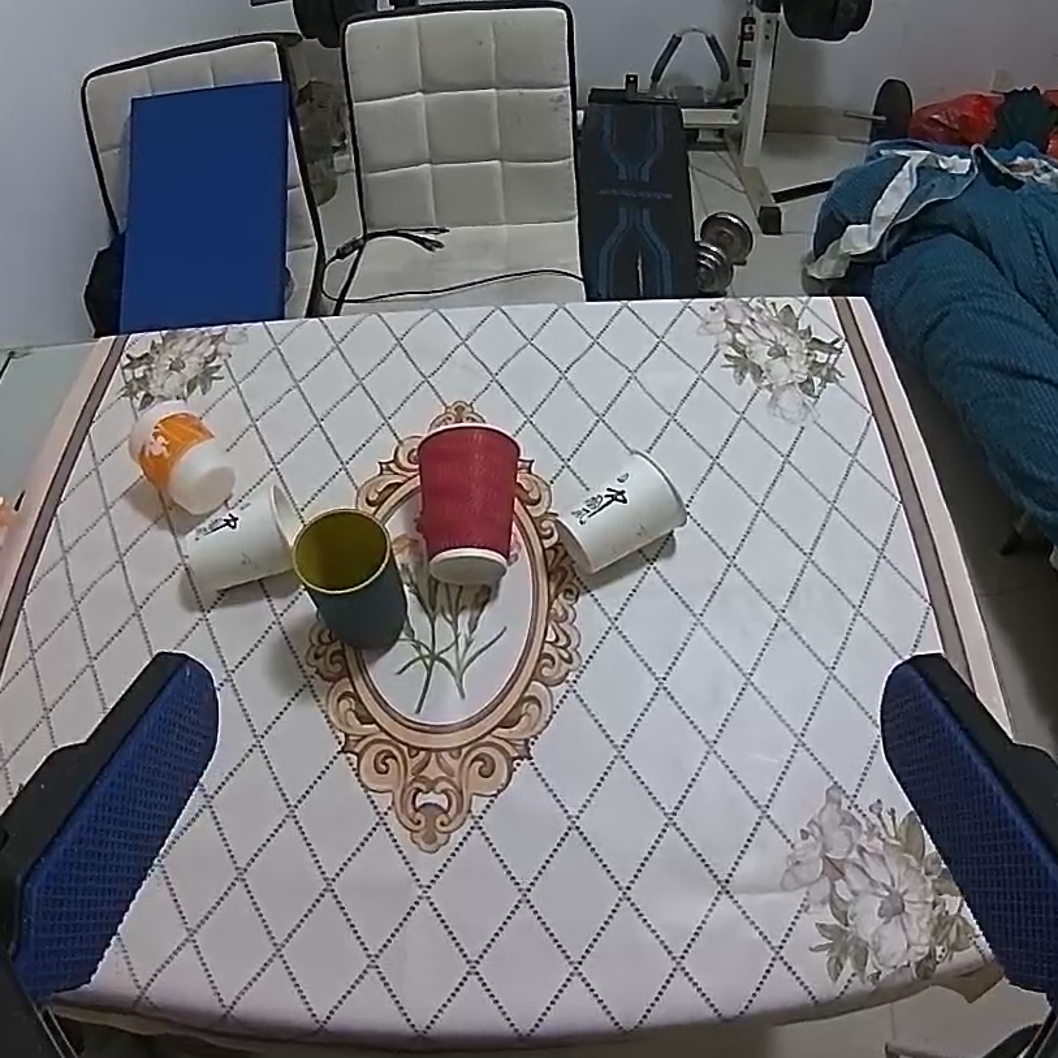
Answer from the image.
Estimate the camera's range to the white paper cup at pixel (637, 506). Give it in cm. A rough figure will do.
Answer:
63 cm
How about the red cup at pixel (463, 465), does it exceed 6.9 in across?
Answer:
no
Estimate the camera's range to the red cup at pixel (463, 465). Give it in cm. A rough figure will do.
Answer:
64 cm
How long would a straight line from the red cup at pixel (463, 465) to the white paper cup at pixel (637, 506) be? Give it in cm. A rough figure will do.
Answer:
14 cm
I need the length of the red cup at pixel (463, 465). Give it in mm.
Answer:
129 mm
